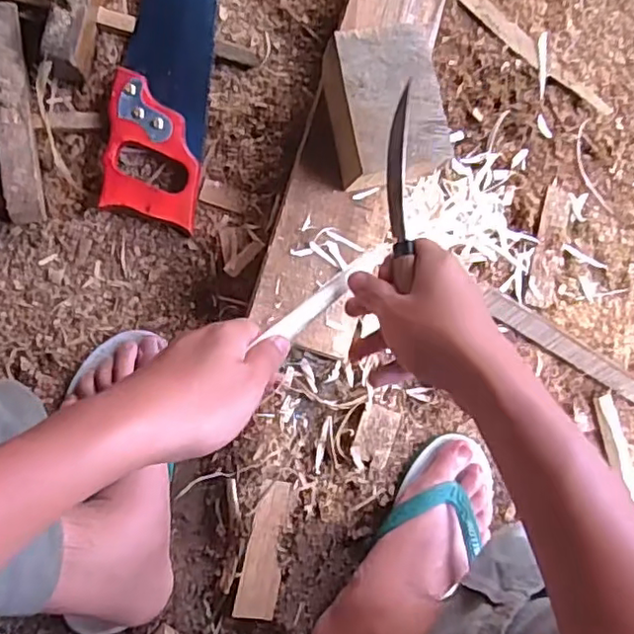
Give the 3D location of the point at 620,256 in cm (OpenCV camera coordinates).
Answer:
(30.8, -6.2, 62.2)

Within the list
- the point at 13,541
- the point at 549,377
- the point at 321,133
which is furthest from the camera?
the point at 549,377

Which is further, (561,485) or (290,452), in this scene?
(290,452)

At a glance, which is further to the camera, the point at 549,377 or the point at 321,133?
the point at 549,377

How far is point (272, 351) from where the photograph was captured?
0.386 m

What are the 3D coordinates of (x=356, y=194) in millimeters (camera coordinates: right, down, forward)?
(36, -112, 558)

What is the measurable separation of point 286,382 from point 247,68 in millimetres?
312

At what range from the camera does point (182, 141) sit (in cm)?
58.1

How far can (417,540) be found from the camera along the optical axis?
1.830ft

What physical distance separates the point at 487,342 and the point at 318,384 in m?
0.271

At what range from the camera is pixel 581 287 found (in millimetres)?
617

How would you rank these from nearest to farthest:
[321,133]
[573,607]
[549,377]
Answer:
[573,607] → [321,133] → [549,377]

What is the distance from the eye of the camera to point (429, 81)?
515 mm

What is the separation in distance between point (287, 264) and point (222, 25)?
25.7cm

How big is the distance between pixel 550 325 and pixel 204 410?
0.393 m

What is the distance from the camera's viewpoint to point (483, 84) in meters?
0.637

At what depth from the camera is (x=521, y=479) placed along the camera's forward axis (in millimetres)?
318

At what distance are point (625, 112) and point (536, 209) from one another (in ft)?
0.524

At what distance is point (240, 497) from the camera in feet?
1.870

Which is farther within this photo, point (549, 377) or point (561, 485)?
point (549, 377)

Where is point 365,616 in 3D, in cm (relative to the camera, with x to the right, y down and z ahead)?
(4.1, 25.4, 52.0)

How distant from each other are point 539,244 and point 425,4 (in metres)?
0.255

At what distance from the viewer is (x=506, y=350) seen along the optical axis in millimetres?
342
